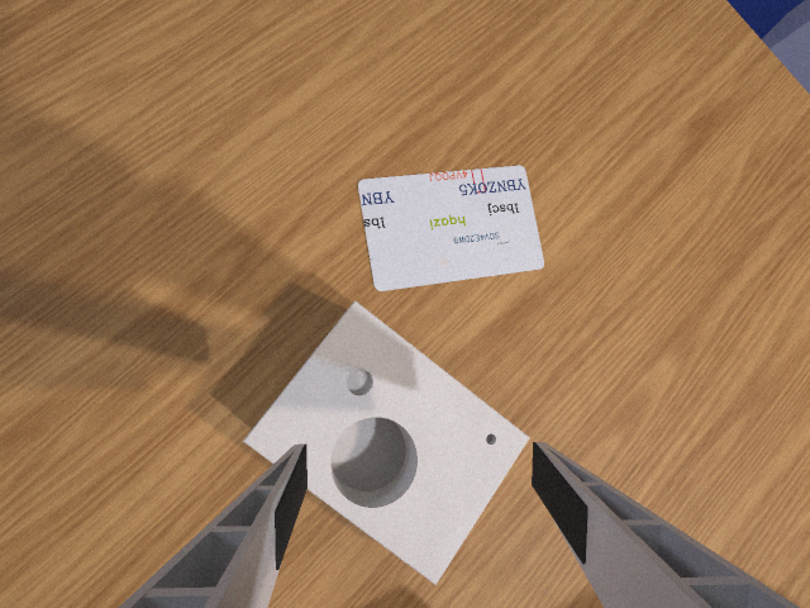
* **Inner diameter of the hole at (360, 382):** 0.010 m
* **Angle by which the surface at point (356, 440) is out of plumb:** 90 deg
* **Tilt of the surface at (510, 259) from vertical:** 90 deg
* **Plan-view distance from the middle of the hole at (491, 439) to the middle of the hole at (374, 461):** 0.047 m
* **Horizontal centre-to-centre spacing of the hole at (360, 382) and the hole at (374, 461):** 0.030 m
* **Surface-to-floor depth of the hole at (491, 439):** 0.004 m
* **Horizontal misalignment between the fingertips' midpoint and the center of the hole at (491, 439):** 0.039 m
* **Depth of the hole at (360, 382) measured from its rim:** 0.004 m
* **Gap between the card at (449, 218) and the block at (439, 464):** 0.015 m
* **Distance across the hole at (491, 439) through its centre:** 0.004 m
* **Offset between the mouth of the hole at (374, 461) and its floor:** 0.024 m
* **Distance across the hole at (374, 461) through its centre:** 0.033 m
